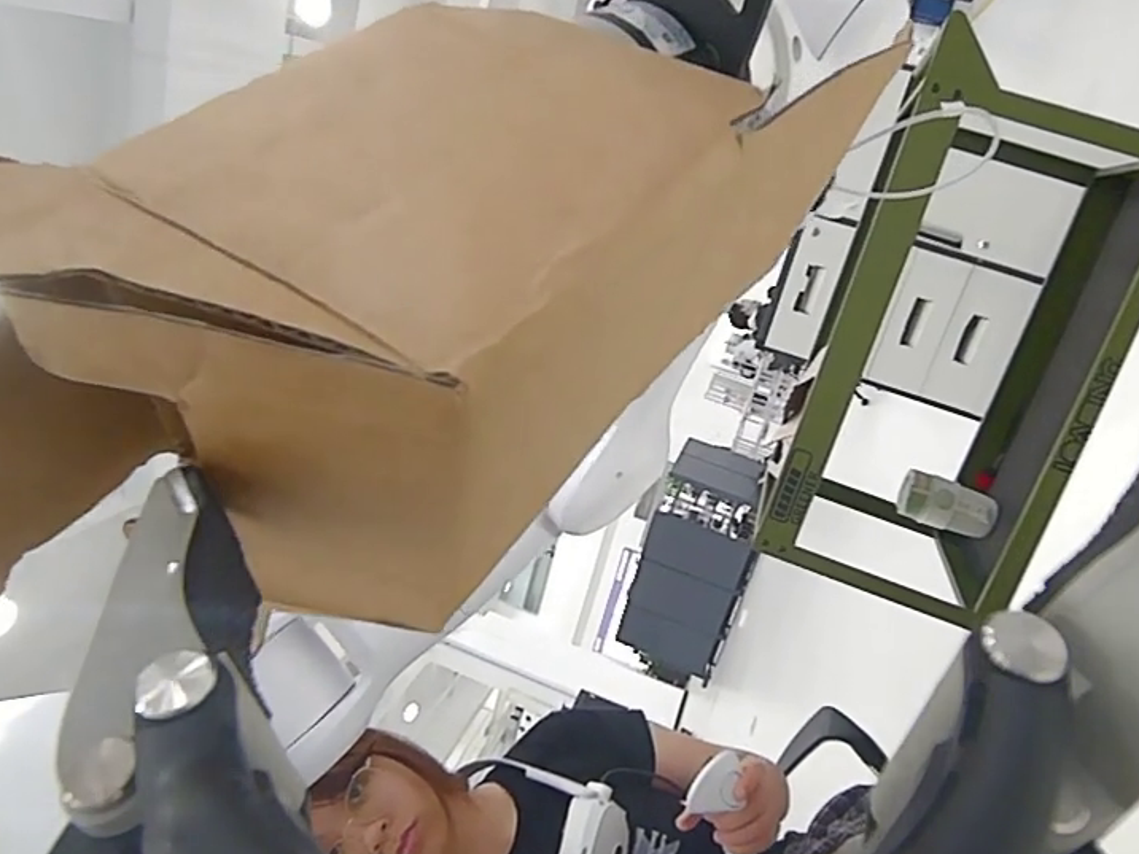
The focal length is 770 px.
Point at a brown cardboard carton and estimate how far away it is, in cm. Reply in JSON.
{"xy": [398, 274], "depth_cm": 10.9}
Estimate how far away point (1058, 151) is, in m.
0.98
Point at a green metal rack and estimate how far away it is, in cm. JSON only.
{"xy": [1135, 209], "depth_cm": 97.1}
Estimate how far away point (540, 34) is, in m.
0.16
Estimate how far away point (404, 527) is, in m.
0.12
